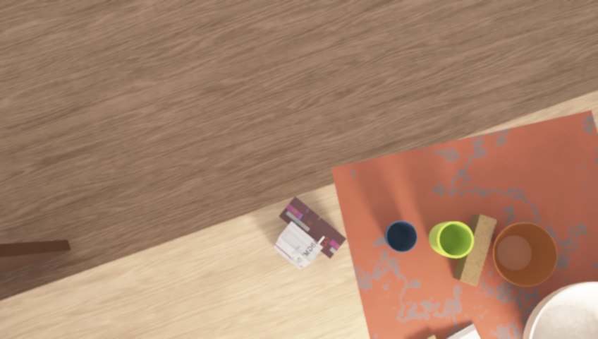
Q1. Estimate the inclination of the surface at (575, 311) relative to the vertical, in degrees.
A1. 89

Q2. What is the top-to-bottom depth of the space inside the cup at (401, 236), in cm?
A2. 5.6

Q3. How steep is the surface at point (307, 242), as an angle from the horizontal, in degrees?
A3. 10

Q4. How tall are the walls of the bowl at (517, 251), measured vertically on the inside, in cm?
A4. 4.9

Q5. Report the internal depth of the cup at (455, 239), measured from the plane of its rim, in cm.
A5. 7.4

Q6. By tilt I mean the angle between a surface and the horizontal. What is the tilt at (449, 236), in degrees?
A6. 0

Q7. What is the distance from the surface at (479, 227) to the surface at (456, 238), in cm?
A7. 5.2

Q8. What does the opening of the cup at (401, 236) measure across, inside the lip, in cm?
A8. 4.9

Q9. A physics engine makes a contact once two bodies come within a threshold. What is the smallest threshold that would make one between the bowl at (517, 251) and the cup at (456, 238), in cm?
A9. 4.1

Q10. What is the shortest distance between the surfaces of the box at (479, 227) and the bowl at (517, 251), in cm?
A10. 0.5

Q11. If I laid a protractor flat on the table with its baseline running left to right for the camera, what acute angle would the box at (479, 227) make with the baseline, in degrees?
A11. 71

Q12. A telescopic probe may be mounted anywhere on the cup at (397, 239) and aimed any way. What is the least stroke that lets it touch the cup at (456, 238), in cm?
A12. 2.8

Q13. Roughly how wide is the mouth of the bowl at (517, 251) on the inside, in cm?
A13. 10.2

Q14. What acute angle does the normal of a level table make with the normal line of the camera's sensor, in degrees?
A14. 6

